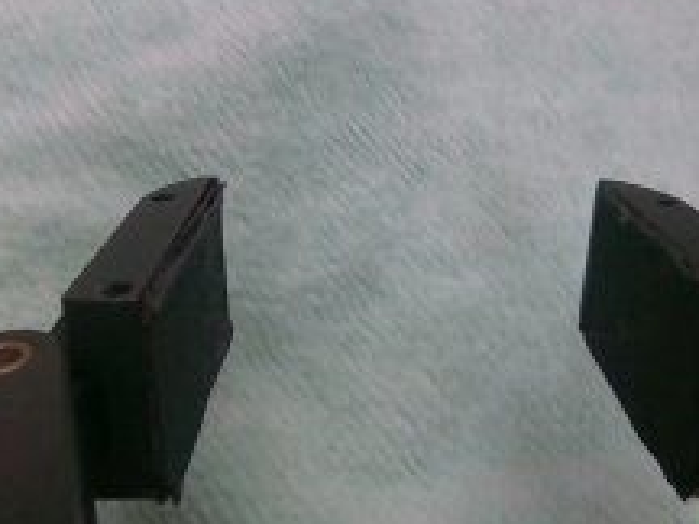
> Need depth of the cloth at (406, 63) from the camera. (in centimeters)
about 15.8 cm
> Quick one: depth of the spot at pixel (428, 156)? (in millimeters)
about 146 mm
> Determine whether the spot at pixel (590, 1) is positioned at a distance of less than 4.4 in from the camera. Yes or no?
no
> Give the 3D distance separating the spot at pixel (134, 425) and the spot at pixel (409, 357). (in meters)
about 0.062 m
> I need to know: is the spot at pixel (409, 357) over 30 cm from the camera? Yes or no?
no
